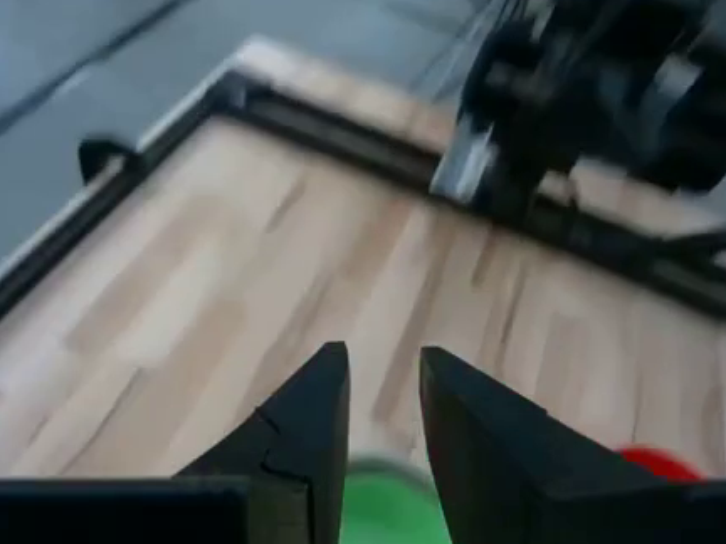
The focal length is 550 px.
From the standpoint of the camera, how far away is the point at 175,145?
694 mm

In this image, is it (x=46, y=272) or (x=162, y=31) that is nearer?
(x=46, y=272)

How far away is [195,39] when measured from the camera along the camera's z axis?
239.2 cm

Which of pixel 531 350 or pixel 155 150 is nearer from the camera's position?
pixel 531 350

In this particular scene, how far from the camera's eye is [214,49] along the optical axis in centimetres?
237.3

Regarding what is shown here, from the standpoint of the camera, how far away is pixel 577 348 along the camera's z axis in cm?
63.0

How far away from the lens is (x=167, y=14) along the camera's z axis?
2.472m

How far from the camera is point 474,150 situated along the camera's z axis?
2.384 feet

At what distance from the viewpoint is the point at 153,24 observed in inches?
96.73

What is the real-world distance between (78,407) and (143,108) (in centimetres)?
185.5

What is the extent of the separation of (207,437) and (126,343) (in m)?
0.125

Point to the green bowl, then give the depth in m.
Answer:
(380,519), 0.409 m

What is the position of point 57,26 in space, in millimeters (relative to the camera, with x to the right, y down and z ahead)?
(-1323, -1067, 2279)

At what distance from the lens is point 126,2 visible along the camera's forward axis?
2.484m

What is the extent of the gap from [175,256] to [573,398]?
45.5cm

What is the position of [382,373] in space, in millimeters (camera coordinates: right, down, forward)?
(19, 103, 553)

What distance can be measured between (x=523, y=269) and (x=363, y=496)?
388 millimetres

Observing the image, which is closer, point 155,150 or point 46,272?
point 46,272
